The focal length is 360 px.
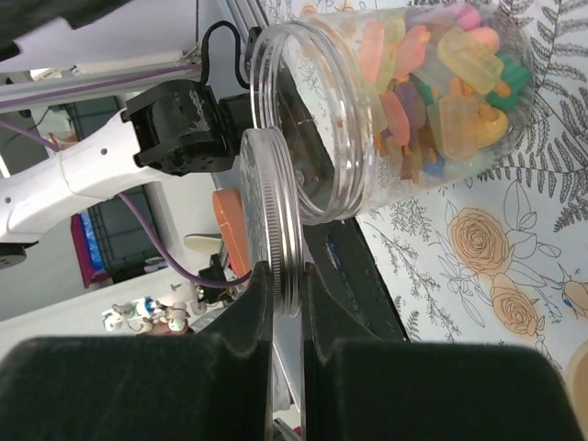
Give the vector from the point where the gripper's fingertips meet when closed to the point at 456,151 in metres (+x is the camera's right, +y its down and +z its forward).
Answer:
(0.072, -0.051, 0.007)

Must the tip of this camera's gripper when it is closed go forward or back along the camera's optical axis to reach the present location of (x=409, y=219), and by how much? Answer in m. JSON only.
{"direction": "forward", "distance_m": 0.103}

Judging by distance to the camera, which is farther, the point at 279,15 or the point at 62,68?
the point at 62,68

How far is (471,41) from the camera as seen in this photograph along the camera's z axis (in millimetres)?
145

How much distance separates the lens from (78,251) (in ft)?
7.383

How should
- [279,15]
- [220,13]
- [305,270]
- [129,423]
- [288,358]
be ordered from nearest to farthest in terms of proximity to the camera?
[129,423]
[305,270]
[279,15]
[220,13]
[288,358]

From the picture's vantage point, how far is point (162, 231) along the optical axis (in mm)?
2236

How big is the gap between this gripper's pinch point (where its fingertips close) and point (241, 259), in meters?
0.509

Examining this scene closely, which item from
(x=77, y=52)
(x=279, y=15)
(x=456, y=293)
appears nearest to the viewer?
(x=456, y=293)

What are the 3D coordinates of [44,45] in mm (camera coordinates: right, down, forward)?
(-377, -270, 539)

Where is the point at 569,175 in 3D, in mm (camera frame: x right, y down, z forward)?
(115, -20, 149)

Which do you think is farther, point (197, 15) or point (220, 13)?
point (197, 15)

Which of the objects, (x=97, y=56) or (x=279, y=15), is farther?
(x=97, y=56)

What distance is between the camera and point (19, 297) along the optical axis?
2165 millimetres

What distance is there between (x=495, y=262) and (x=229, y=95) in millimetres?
478

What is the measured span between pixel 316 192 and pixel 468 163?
0.239 feet

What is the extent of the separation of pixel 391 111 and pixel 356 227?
0.648 ft

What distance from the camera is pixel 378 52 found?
13.9 cm

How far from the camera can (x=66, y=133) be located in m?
2.281

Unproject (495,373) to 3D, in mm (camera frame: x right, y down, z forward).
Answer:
(18, 13, 32)

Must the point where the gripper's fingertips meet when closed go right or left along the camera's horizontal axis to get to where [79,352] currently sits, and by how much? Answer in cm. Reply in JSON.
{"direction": "left", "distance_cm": 1.9}

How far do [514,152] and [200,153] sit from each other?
0.844ft

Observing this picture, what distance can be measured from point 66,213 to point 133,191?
1.988 meters

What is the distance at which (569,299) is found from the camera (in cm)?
16.4

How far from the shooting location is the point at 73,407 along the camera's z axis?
3.1 cm

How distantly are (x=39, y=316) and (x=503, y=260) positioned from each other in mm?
2432

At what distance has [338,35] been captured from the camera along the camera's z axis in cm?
13.7
